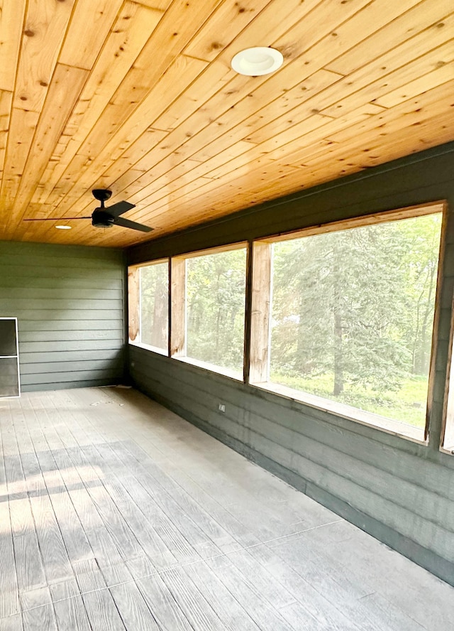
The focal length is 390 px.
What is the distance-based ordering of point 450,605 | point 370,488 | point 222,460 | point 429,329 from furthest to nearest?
1. point 429,329
2. point 222,460
3. point 370,488
4. point 450,605

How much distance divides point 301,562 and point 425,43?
2.57 metres

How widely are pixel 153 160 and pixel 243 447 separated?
279 centimetres

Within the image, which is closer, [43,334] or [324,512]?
[324,512]

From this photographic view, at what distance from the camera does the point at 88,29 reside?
121 centimetres

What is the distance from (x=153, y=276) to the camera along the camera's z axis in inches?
385

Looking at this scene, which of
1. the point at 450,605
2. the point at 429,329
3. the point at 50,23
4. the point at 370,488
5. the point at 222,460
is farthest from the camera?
the point at 429,329

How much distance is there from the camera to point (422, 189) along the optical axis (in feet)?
7.61

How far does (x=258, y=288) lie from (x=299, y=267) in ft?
10.7

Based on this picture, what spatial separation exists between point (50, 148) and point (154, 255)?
3.75 meters

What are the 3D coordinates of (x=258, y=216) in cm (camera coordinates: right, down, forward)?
(30, -94, 376)

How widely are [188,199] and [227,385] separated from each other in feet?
6.41

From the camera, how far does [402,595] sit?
2.08m

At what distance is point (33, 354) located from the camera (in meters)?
6.52

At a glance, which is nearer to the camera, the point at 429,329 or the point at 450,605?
the point at 450,605

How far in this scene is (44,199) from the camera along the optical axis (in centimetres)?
354

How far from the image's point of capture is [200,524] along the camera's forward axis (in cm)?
272

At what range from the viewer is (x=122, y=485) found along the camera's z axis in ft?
10.8

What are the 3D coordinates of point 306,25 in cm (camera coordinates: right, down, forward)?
(24, -87, 119)

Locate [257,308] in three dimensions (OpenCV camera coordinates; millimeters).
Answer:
(303, -66, 3869)

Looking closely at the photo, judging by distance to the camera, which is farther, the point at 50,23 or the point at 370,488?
the point at 370,488

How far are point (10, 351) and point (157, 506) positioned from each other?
4.55 metres

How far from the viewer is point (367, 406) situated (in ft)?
19.4
